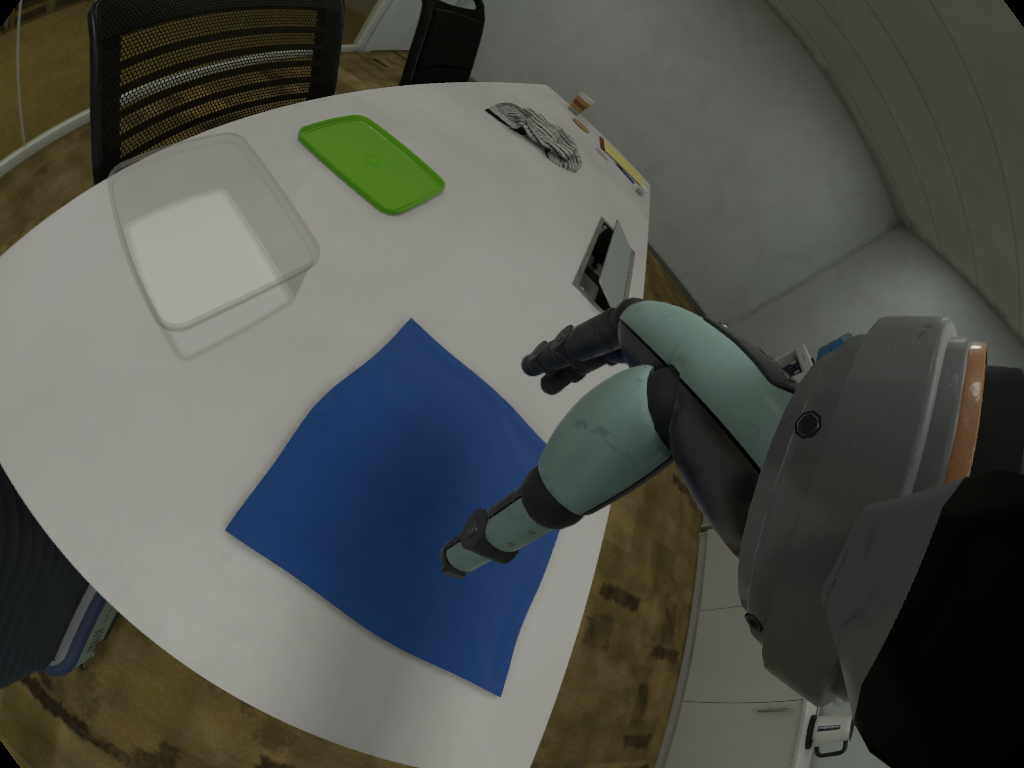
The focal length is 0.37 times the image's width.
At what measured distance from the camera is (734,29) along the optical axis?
1.766 meters

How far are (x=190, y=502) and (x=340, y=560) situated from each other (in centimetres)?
13.0

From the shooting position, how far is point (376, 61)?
6.818 ft

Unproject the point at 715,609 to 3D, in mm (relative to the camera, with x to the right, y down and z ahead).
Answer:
(1093, 1211, 1561)

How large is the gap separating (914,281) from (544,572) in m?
3.841

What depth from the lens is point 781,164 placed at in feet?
8.041

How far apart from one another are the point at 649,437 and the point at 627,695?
6.023 feet

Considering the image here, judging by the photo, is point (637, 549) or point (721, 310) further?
point (721, 310)

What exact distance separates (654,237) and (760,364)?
13.171 feet

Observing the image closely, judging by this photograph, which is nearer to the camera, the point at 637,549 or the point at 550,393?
the point at 550,393

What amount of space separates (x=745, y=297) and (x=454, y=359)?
4177mm

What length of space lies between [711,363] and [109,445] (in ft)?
1.197

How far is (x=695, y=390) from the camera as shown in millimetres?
66

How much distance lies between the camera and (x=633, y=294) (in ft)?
2.722

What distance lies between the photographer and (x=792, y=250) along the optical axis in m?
2.946

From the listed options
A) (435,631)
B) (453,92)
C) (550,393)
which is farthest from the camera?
(453,92)

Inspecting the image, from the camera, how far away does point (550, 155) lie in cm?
92.8

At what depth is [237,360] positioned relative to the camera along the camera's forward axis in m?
0.266

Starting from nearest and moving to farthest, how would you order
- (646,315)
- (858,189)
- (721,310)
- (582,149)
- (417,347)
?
(646,315) < (417,347) < (582,149) < (858,189) < (721,310)

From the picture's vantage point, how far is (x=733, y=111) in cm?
232.5

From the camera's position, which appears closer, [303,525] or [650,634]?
[303,525]

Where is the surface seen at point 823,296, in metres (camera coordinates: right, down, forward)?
(3.067, -0.861, 2.741)

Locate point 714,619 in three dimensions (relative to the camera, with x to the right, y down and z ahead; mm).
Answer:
(1075, 1250, 1520)
